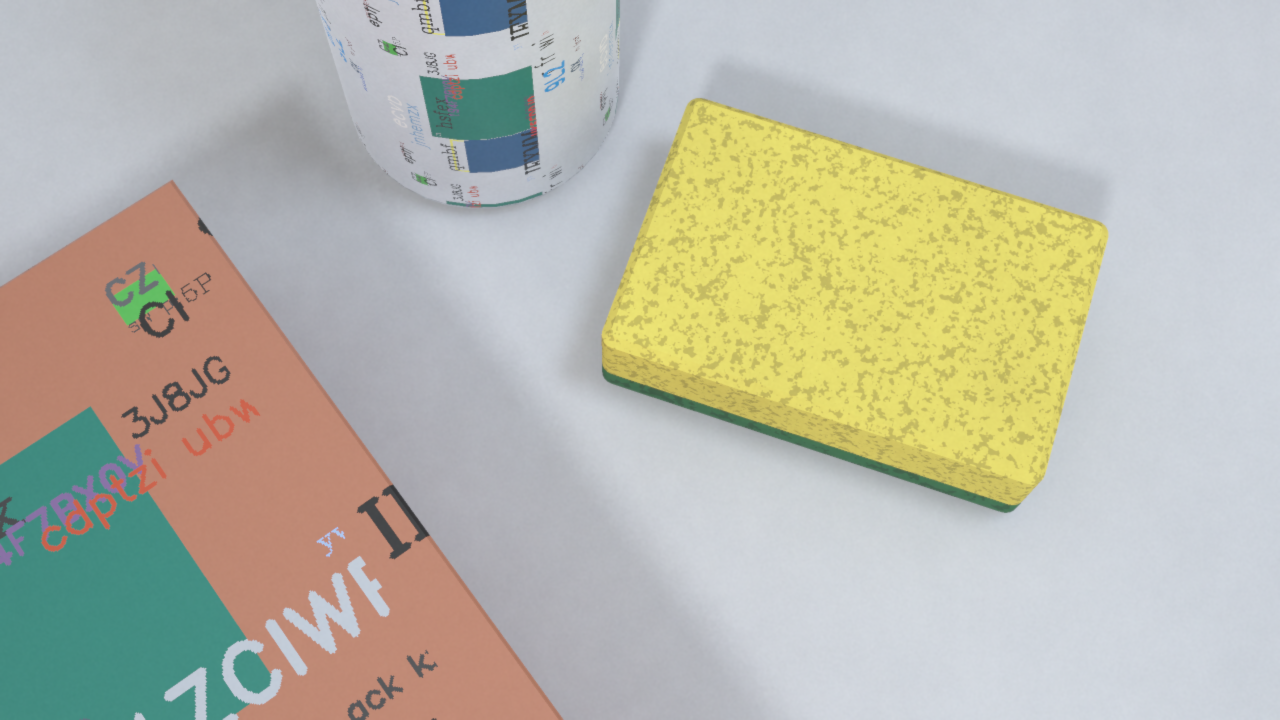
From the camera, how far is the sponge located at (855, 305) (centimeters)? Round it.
36
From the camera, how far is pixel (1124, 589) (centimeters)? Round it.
37
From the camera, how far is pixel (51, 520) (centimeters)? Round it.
31
